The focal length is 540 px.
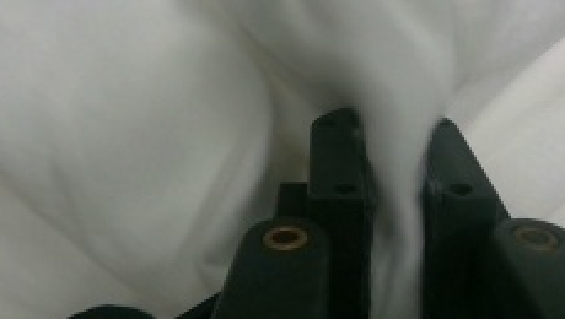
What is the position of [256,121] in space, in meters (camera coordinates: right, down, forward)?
(-0.006, -0.010, 0.135)

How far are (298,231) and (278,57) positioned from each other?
0.226ft

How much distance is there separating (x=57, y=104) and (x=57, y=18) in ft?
0.111

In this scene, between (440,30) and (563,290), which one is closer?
(563,290)

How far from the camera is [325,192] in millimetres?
81

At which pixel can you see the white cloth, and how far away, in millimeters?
(396, 106), 100 millimeters

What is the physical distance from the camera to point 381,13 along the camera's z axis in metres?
0.118

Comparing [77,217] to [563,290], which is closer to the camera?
[563,290]

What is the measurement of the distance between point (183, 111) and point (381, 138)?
0.213ft

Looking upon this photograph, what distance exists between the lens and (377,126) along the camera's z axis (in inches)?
3.86

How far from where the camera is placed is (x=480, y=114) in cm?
14.0

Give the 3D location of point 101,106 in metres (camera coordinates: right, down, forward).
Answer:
(-0.048, -0.014, 0.146)

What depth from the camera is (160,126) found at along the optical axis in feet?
0.466

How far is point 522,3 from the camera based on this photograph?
5.39 inches

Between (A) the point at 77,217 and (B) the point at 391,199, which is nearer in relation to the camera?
(B) the point at 391,199

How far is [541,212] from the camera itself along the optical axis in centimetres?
13.1

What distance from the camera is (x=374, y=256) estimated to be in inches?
3.48
